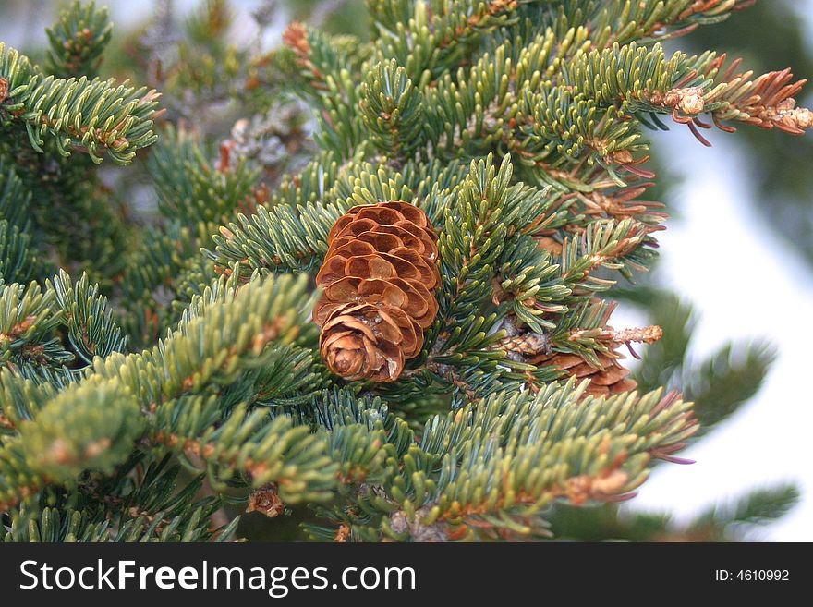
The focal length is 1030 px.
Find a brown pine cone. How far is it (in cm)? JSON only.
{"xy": [376, 290], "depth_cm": 24.6}
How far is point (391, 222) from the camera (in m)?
0.253
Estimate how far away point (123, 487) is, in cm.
24.0
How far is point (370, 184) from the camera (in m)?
0.263
